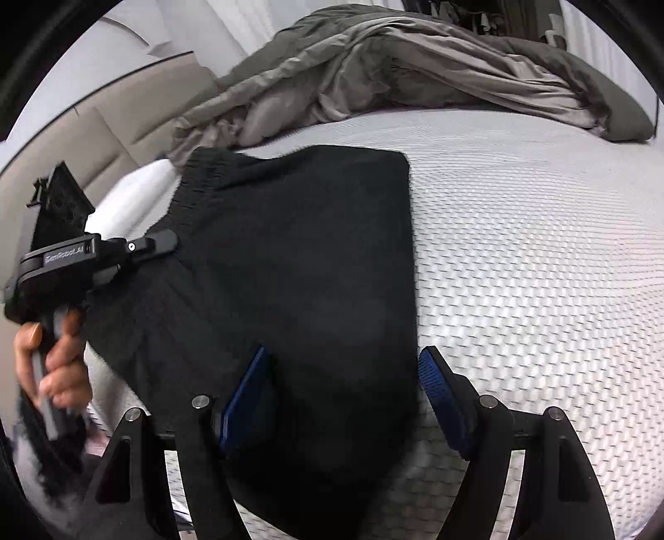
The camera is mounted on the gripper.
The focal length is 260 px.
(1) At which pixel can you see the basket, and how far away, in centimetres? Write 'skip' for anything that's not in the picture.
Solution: skip
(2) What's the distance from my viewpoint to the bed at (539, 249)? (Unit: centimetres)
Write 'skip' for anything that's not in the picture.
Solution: About 15.1 cm.
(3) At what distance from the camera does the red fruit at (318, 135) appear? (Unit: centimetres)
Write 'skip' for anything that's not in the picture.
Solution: skip
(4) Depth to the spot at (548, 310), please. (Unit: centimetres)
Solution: About 12.2 cm.
